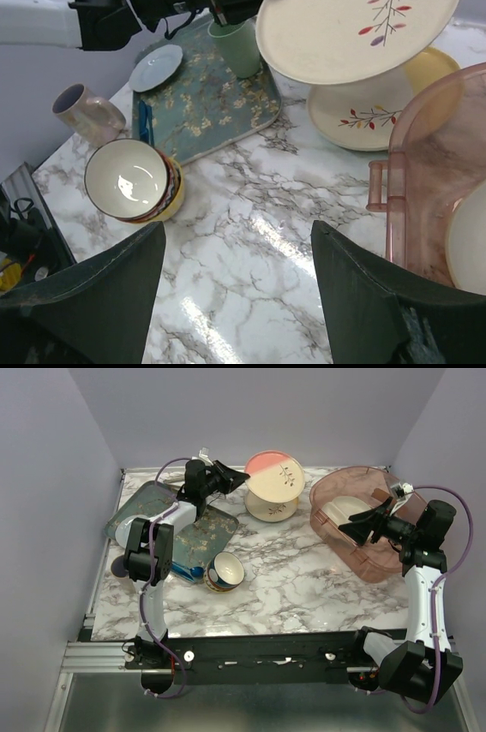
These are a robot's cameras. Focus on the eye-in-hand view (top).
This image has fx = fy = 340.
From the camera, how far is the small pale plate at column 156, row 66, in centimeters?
80.2cm
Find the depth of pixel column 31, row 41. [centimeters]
42.5cm
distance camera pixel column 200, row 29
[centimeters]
83.3cm
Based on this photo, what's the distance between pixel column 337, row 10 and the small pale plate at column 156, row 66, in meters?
0.542m
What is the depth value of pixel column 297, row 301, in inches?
15.8in
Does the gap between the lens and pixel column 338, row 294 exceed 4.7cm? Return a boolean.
True
